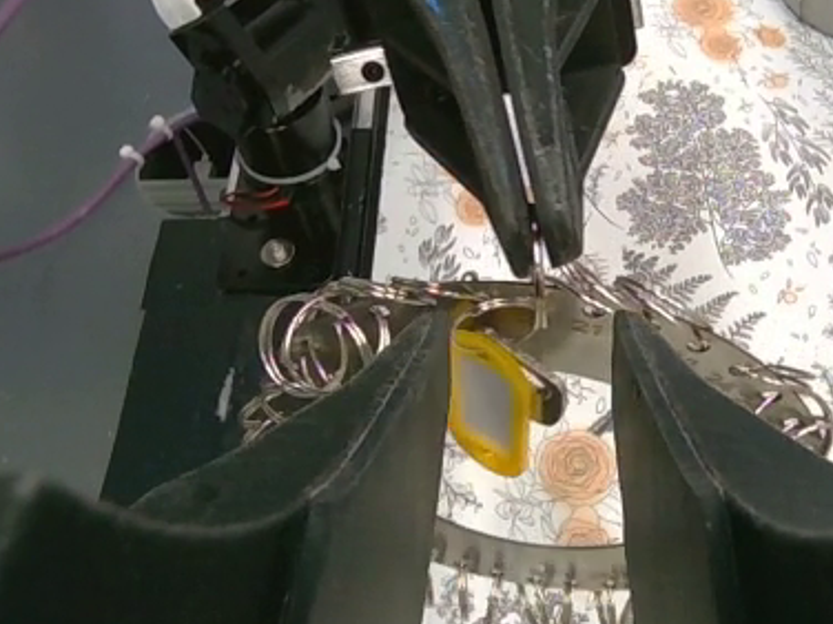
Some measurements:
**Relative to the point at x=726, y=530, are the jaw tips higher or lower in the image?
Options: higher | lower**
higher

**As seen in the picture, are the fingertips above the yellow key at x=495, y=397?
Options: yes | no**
yes

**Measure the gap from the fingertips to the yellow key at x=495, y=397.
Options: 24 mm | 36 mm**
24 mm

